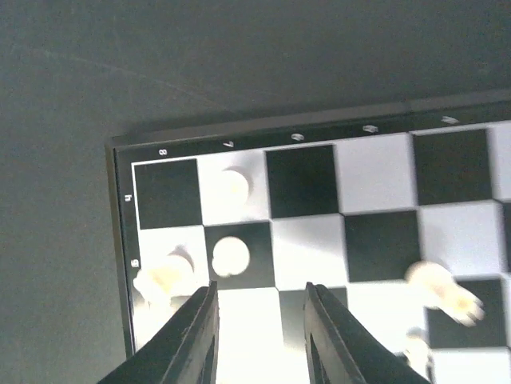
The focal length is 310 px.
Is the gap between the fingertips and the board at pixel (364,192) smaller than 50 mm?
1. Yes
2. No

2

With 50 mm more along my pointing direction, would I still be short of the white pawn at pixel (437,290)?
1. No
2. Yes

1

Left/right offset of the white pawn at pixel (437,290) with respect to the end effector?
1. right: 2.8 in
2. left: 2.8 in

1

